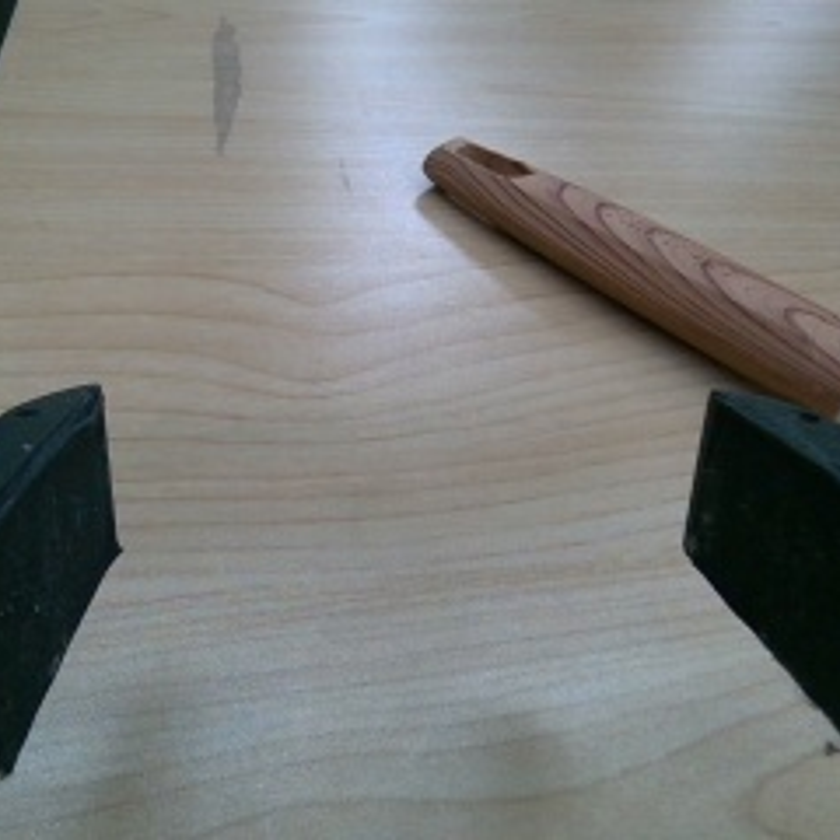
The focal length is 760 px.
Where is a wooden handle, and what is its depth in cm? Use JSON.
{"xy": [775, 337], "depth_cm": 15.9}
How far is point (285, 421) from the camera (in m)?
0.158
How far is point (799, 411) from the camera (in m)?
0.088
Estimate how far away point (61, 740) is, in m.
0.116
